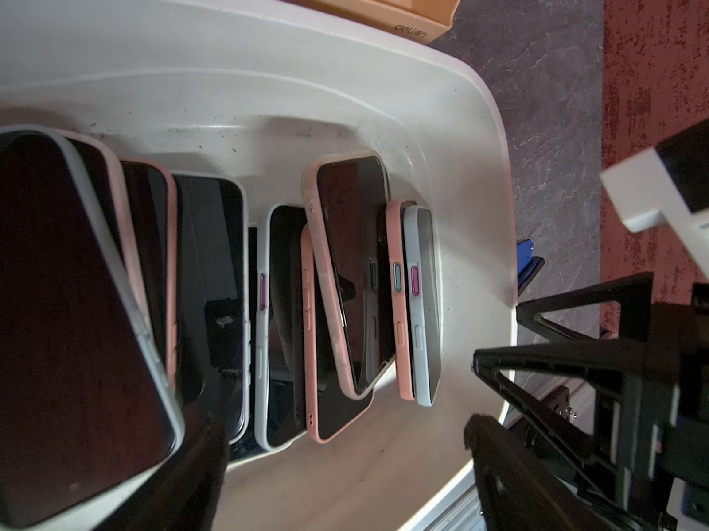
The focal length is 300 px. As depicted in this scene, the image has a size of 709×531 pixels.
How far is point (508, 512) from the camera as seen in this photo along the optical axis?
8.0 cm

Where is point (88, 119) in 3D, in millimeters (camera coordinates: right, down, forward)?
(-138, -71, 151)

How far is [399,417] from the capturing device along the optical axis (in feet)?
0.882

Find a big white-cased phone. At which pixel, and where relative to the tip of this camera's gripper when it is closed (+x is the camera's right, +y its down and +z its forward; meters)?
[43,321], offset (-0.130, -0.028, 0.028)

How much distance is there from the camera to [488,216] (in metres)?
0.249

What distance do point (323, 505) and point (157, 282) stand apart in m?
0.179

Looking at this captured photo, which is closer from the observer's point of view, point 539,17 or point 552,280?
point 539,17

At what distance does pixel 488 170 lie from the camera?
23.8cm

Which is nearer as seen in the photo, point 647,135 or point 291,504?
point 291,504

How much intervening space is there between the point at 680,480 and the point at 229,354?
22.1 cm

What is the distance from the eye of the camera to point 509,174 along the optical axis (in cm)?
23.1

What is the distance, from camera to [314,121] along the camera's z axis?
0.219 meters

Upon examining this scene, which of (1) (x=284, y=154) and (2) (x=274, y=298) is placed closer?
(2) (x=274, y=298)

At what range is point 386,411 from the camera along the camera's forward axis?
0.886 ft

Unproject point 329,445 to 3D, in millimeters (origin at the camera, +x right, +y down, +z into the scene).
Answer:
(-21, 137, 242)

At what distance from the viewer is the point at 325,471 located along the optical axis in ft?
0.748

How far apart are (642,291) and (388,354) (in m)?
0.168

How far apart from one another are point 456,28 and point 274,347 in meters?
0.332
